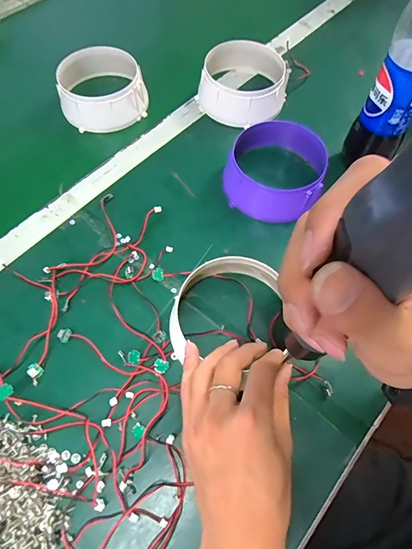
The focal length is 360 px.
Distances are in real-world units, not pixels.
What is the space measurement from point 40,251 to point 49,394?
0.160 meters

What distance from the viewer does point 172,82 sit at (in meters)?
0.986

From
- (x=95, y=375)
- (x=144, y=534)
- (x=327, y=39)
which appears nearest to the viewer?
(x=144, y=534)

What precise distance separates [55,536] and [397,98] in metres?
0.521

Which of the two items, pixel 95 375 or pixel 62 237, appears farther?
pixel 62 237

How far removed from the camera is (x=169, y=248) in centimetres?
41.3

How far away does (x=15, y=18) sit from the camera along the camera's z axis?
0.662 metres

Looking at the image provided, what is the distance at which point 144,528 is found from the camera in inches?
11.61

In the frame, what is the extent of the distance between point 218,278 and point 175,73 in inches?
32.05

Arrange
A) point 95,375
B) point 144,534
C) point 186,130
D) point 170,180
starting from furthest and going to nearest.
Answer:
point 186,130
point 170,180
point 95,375
point 144,534

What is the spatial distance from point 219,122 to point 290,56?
19.1 centimetres

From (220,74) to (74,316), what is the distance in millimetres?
441

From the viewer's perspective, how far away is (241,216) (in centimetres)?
43.7

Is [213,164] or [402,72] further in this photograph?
[213,164]

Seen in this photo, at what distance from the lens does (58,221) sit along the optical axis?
430mm

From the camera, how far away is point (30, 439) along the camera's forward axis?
31.8cm

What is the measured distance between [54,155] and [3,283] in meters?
0.548

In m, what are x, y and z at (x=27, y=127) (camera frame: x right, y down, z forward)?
(-0.391, -0.323, 0.785)

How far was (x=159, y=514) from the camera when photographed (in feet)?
0.982

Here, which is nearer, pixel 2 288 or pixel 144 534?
pixel 144 534

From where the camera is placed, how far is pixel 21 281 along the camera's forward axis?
15.34 inches

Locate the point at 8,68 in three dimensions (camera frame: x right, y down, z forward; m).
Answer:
(-0.388, -0.404, 0.703)

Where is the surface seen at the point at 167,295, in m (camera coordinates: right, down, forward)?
(-0.042, 0.023, 0.390)
